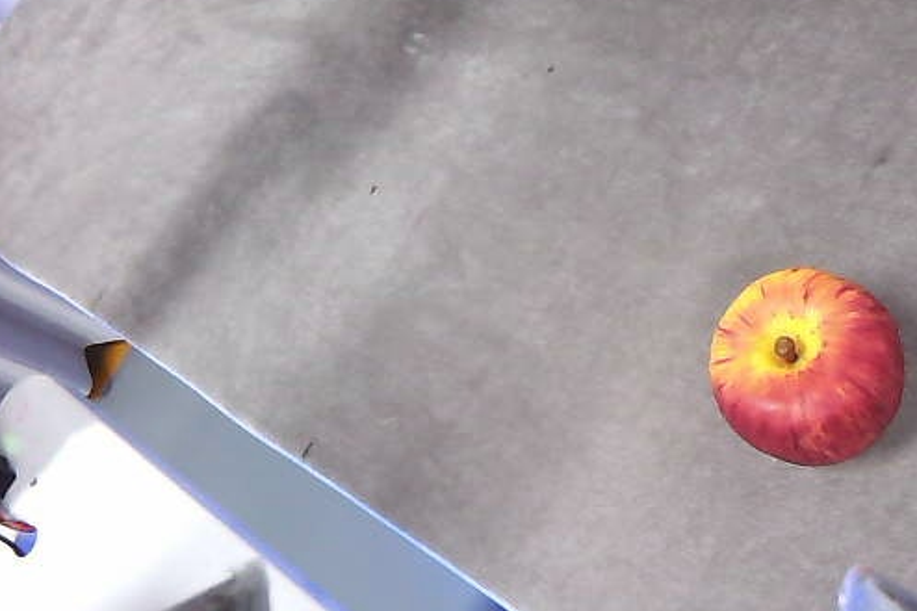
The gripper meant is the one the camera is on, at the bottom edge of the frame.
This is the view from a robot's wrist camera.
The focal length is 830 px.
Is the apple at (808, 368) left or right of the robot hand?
Right.
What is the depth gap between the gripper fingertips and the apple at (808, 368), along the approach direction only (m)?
0.166 m.
